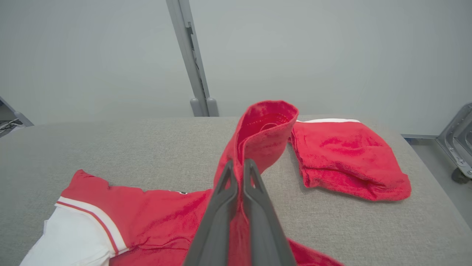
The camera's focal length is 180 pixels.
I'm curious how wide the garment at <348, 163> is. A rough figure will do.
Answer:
About 16 centimeters, judging by the image.
